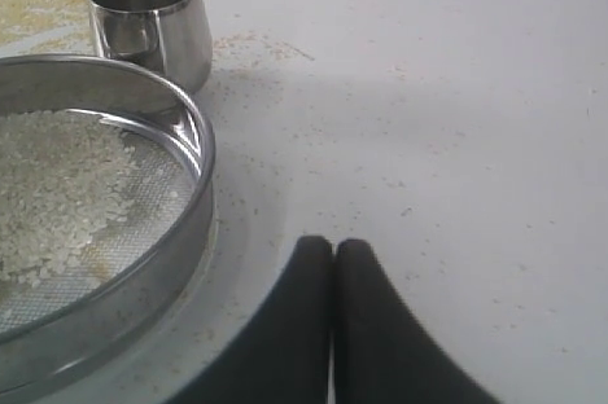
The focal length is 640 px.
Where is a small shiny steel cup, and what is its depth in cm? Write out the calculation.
Position in the image: (149, 23)
Endpoints: (94, 40), (207, 24)
Apparent size = √((207 − 94)² + (40 − 24)²) = 114 px
Real size ≈ 7.5 cm
Distance from the camera = focal length × real size / apparent size = 640 × 7.5 / 114 = 42.1 cm
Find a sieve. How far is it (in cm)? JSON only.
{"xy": [0, 350], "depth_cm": 23.7}
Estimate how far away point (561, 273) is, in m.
0.328
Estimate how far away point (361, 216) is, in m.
0.362
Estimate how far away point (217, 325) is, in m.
0.304
